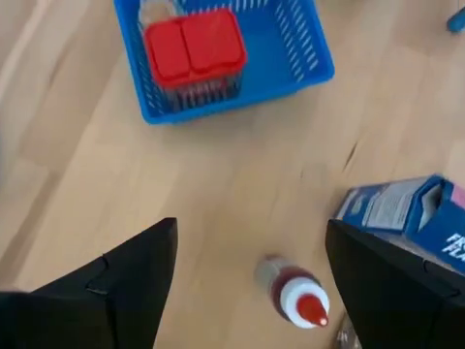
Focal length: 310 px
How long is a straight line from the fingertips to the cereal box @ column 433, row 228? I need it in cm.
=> 12.0cm
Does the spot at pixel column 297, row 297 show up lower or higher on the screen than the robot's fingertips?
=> Lower
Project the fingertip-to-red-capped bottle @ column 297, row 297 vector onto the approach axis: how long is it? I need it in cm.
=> 5.6cm
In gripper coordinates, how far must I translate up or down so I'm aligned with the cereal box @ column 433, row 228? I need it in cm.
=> 2.8cm down
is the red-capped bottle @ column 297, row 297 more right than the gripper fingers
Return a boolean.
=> True
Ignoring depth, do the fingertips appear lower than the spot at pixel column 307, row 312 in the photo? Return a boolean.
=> False
